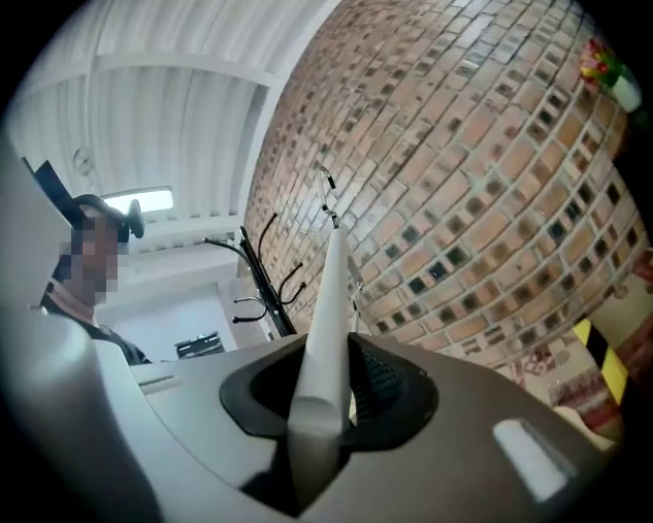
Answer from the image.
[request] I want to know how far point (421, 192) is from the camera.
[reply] 353 millimetres
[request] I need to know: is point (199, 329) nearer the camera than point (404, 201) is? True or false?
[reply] False
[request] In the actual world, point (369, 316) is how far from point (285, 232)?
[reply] 639 millimetres
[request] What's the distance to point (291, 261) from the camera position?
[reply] 885 millimetres
